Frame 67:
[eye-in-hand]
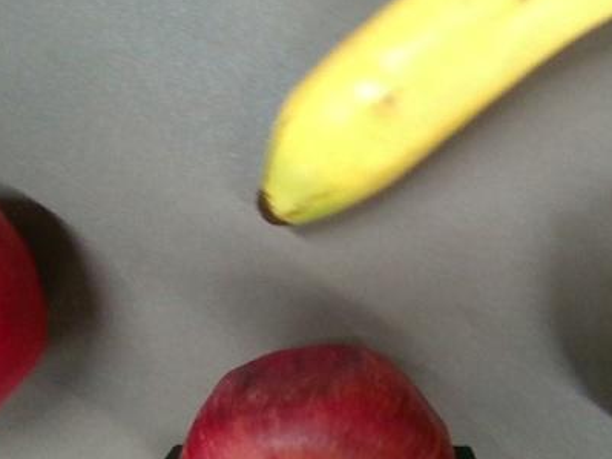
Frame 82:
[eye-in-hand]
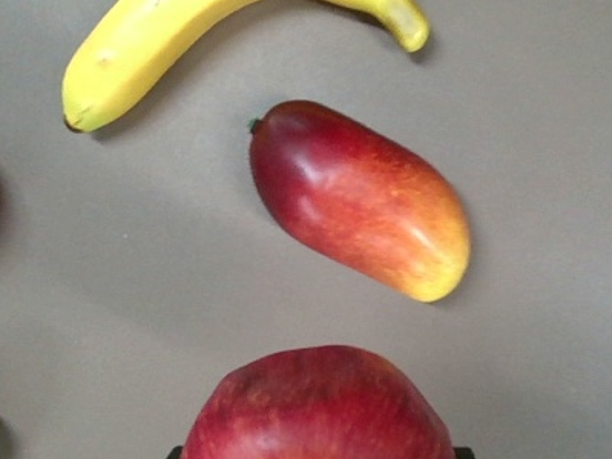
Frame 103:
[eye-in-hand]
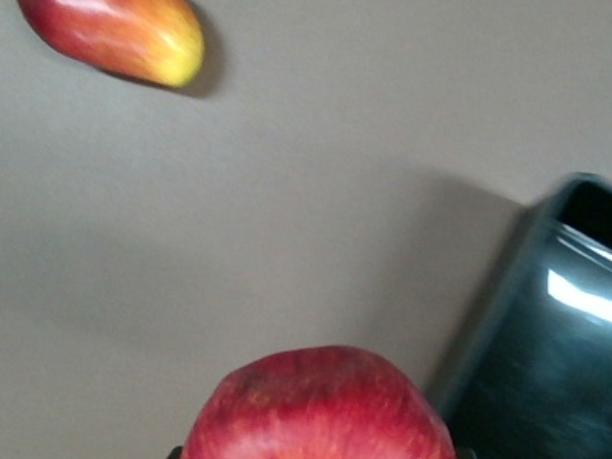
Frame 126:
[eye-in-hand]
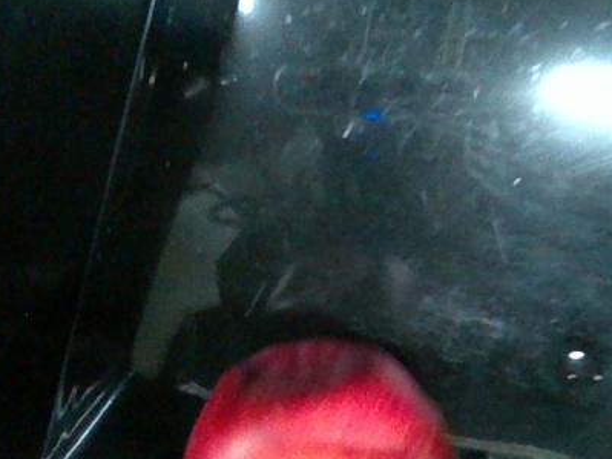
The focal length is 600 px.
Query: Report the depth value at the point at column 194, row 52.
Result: 16.7 cm from the camera.
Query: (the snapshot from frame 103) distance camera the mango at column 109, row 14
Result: Close to 36.6 cm.
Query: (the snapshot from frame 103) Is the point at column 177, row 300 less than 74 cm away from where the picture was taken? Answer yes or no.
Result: yes
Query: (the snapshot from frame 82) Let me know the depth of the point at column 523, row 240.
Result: About 30.4 cm from the camera.
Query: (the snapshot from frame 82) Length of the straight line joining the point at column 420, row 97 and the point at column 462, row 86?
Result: approx 2.2 cm
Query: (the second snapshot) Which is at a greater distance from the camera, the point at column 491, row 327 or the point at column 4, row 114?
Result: My answer is the point at column 4, row 114.
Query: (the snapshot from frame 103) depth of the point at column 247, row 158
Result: Around 41.3 cm.
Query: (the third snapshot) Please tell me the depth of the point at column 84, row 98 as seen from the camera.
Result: Estimated at 42.7 cm.
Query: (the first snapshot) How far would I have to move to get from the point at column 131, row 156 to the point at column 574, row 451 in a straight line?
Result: About 16.1 cm.
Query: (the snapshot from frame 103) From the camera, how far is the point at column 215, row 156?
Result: About 41.6 cm.
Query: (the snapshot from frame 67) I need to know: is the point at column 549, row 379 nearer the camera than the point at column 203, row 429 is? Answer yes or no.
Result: no
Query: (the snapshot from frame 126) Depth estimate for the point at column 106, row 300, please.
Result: Around 18.9 cm.
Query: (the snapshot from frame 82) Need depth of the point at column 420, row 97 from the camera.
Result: 31.4 cm.
